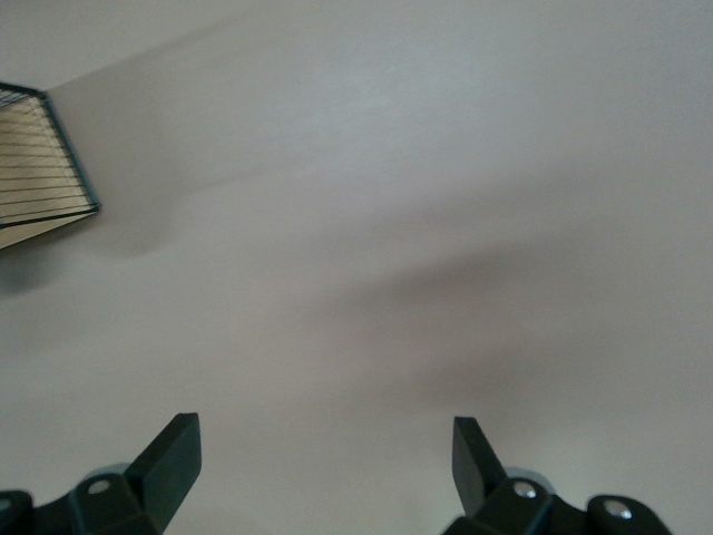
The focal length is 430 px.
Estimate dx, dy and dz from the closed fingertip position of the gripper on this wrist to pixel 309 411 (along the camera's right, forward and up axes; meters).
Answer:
(-0.061, 0.449, -0.143)

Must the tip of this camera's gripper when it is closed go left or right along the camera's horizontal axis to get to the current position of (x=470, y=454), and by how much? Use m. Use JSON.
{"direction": "right", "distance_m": 0.043}

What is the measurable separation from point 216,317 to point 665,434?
61.7cm

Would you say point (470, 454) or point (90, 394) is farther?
point (90, 394)

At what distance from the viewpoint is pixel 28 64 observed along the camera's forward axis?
20.87 inches

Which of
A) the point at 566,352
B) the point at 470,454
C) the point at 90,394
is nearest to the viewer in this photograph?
the point at 470,454

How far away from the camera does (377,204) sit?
52.7cm

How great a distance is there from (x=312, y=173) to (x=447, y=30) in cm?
21.8

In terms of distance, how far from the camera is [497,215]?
1.687 feet

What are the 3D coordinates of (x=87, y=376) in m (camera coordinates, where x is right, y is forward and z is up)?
(-0.409, 0.642, -0.161)

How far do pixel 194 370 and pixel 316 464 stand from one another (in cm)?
22.6

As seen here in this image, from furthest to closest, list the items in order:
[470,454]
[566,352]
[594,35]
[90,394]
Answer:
[90,394]
[566,352]
[594,35]
[470,454]

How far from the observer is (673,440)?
56.1cm

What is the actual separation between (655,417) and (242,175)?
24.23 inches

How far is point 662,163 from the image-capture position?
1.571 feet

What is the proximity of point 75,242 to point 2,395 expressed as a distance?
29.8 cm

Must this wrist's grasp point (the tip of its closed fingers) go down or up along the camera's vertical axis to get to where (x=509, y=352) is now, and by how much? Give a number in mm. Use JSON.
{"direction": "down", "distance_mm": 48}

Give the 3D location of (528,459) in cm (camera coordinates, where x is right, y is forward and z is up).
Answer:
(23.4, 59.2, -26.4)

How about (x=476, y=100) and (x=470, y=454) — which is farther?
(x=476, y=100)

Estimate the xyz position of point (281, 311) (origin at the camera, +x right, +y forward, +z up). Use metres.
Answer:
(-0.104, 0.578, -0.057)

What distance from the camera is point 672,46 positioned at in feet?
1.47

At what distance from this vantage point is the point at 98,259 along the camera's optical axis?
590 millimetres

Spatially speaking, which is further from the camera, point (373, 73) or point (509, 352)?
point (509, 352)

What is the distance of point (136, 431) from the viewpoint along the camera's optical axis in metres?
0.66

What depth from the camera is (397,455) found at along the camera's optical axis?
615 mm

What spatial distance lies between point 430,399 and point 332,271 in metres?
0.22

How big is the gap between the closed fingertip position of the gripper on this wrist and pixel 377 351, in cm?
41.8
